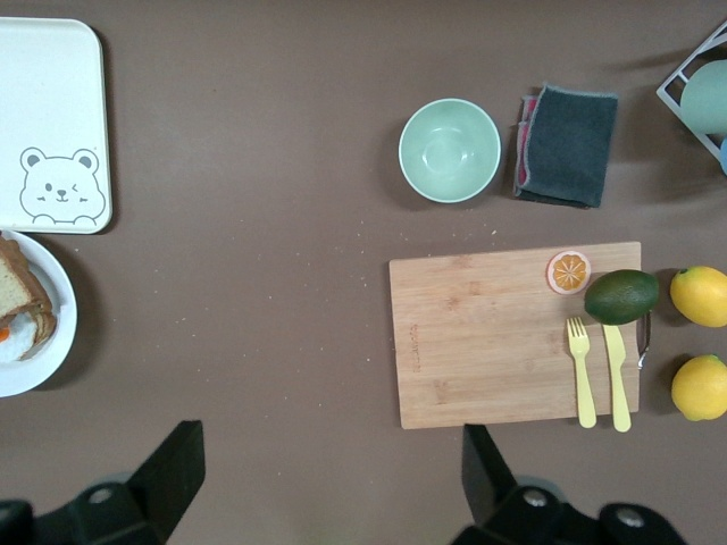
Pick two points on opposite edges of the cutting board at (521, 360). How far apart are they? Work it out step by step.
True size ≈ 23.7 cm
Edges: (514, 251), (526, 420)
Apparent size = √((526 - 514)² + (420 - 251)²) = 169 px
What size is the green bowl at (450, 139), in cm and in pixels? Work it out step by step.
True size ≈ 12.0 cm
Edges: (449, 99), (449, 202)
Apparent size = 202 - 99 = 103 px
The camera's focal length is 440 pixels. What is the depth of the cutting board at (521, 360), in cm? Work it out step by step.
Depth = focal length · true size / apparent size = 440 · 23.7 / 169 = 61.7 cm
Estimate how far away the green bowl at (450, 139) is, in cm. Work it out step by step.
Depth = focal length · true size / apparent size = 440 · 12.0 / 103 = 51.3 cm
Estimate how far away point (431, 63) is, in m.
0.552
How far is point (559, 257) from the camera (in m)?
0.567
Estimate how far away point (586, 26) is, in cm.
54.1
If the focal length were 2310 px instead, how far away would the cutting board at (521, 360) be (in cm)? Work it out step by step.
Depth = focal length · true size / apparent size = 2310 · 23.7 / 169 = 323.9 cm
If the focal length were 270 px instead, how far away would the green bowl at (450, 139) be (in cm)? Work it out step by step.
Depth = focal length · true size / apparent size = 270 · 12.0 / 103 = 31.5 cm
